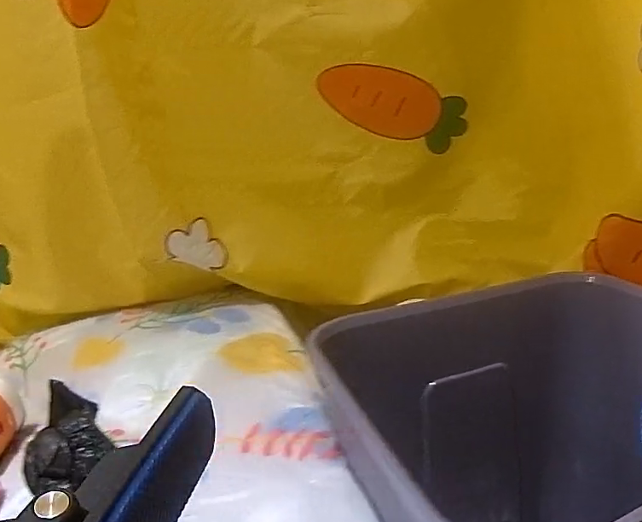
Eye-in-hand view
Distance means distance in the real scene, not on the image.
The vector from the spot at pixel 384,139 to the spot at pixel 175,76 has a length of 24 cm.
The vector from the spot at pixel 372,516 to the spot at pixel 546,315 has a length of 21 cm.
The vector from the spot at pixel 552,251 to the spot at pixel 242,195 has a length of 35 cm.
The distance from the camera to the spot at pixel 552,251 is 56 cm.
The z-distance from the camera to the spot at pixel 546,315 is 37 cm.
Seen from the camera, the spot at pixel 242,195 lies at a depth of 55 cm.
